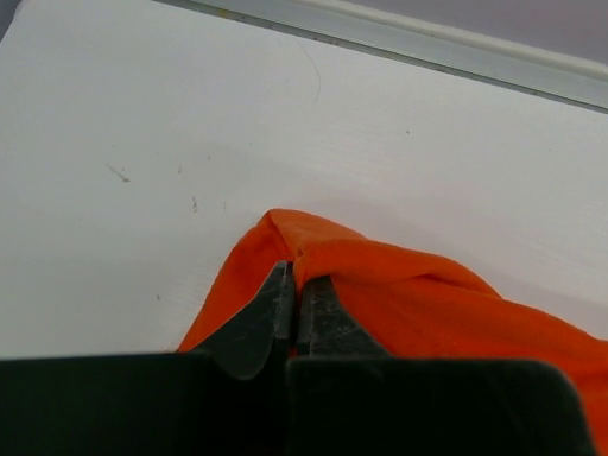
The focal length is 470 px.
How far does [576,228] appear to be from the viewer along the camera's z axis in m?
0.265

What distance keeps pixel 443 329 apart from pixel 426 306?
14 millimetres

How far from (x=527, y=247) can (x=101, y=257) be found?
0.255 meters

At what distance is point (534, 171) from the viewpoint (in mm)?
276

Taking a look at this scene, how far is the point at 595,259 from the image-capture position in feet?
0.850

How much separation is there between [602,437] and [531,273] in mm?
88

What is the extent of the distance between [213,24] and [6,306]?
22.6 centimetres

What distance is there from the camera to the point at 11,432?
0.106 feet

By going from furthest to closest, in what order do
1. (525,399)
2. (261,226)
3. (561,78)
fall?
(561,78) → (261,226) → (525,399)

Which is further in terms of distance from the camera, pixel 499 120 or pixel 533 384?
pixel 499 120

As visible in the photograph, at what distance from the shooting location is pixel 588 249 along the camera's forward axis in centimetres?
26.1

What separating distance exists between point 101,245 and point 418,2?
0.260m

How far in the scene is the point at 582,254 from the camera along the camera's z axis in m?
0.260

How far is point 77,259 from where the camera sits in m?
0.289

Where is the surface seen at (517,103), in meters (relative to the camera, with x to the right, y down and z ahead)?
(0.136, -0.079, 0.288)

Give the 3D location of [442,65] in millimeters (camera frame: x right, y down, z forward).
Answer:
(92, -108, 303)

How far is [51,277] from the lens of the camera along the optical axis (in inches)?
11.33

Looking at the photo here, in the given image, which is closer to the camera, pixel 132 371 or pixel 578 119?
pixel 132 371

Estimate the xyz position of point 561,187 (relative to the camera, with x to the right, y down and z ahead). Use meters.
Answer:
(0.155, -0.025, 0.272)

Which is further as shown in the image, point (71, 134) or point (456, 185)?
point (71, 134)

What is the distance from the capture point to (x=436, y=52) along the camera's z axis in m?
0.306

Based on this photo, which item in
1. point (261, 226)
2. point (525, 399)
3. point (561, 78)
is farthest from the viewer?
point (561, 78)

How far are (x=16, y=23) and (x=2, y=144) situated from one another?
0.097 m
